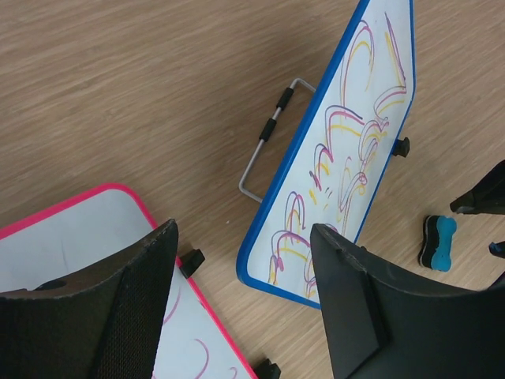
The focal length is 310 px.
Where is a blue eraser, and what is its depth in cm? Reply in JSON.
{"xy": [439, 228], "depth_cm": 40.2}
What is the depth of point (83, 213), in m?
0.239
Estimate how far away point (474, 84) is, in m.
0.469
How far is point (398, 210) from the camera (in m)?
0.409
